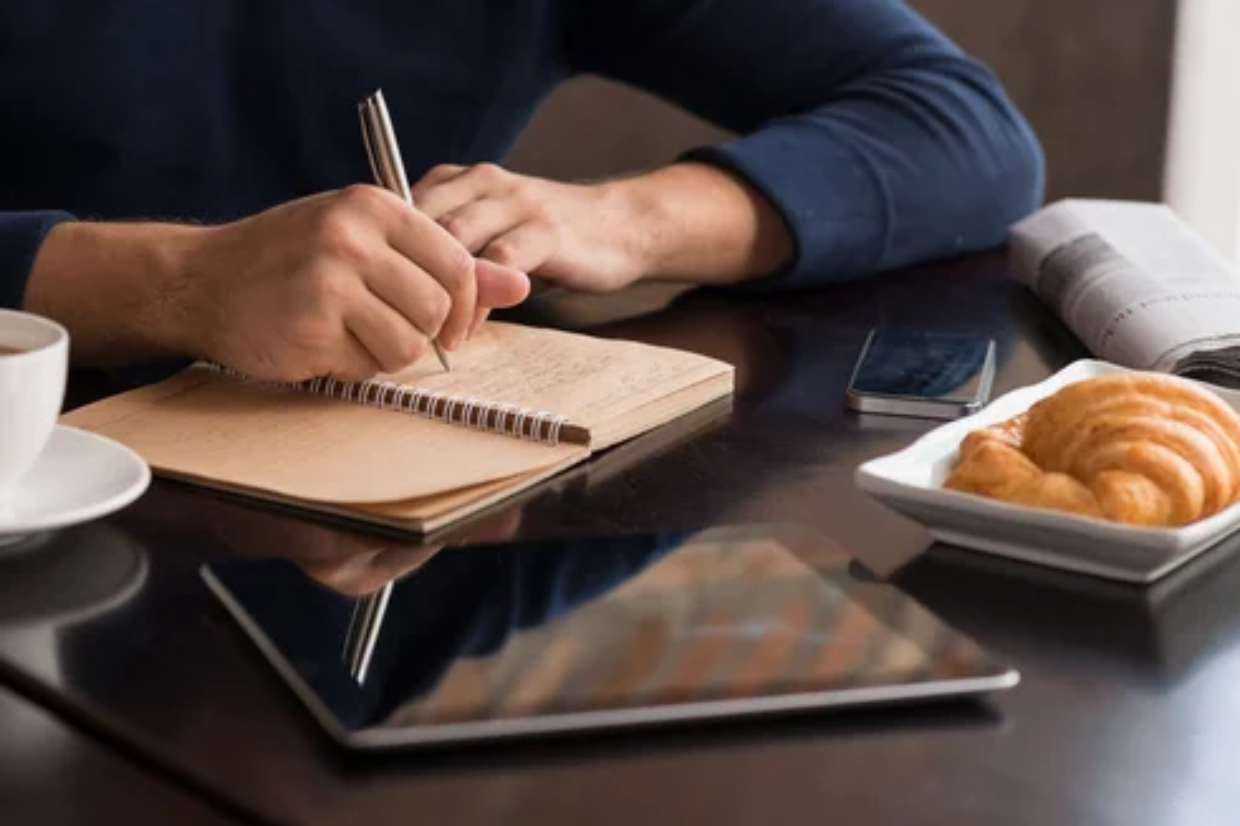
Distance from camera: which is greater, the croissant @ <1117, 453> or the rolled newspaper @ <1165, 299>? The rolled newspaper
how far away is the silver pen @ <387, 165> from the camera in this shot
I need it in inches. 52.6 in
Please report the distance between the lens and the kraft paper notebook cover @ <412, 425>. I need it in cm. 122.9 cm
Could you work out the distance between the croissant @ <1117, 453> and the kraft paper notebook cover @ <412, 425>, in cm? 27.2 cm
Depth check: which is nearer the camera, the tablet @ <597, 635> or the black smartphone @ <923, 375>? The tablet
